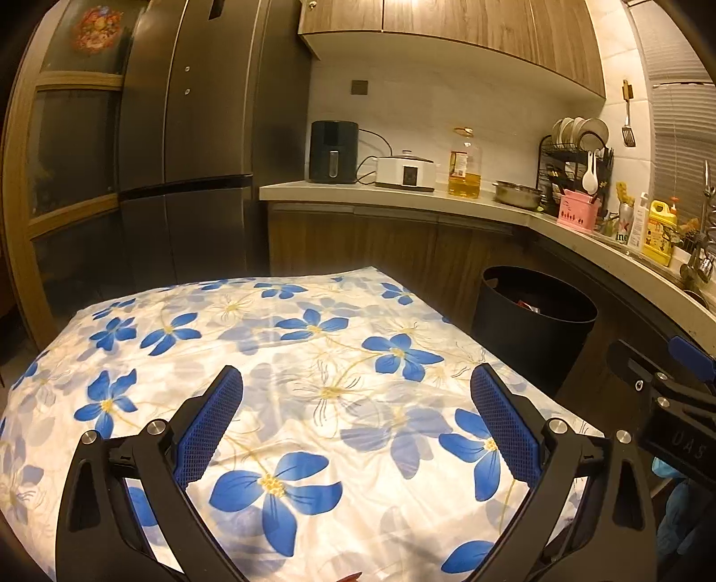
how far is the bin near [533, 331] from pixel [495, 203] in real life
approx. 34.1 inches
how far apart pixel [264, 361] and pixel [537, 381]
approx. 15.1 inches
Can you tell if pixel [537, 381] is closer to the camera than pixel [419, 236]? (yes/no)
yes
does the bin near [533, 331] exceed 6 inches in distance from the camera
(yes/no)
yes
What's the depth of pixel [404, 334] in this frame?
approx. 15.3 inches
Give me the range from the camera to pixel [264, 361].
approx. 11.9 inches
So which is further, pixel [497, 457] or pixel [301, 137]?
pixel [301, 137]
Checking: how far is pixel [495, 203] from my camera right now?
approx. 39.2 inches
